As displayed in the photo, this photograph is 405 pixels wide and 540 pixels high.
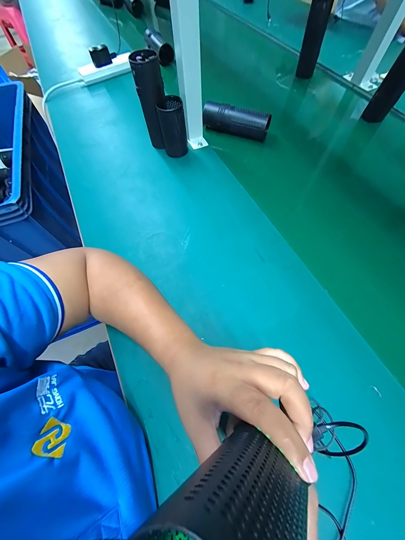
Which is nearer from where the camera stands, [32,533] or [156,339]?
[32,533]

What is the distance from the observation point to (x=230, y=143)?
566mm

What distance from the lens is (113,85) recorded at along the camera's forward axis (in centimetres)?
66.0

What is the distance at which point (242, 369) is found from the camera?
16.6 centimetres

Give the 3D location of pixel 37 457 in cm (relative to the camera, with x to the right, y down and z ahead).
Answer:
(-12.3, 14.0, 15.6)

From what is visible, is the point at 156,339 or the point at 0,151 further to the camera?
the point at 0,151

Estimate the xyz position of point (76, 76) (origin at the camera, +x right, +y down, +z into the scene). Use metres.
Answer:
(-0.393, -0.604, 0.650)

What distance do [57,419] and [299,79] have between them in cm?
99.4

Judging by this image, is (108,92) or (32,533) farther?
(108,92)

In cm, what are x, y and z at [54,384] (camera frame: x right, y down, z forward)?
(-13.9, 10.7, 19.6)

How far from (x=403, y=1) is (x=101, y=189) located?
796mm

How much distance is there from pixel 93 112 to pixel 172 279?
22.76 inches

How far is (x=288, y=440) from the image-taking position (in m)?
0.12

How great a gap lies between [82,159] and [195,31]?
0.35m

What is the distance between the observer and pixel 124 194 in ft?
1.52

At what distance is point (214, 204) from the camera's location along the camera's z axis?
0.42 metres

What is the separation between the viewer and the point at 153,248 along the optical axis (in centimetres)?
39.6

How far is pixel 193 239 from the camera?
1.301 ft

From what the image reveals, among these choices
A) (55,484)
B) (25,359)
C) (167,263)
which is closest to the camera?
(55,484)

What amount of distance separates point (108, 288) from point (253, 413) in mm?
214

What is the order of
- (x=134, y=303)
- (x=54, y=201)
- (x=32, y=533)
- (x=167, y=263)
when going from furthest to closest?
(x=54, y=201) → (x=167, y=263) → (x=134, y=303) → (x=32, y=533)

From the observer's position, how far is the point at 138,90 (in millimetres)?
409

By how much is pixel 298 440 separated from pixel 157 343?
0.501ft
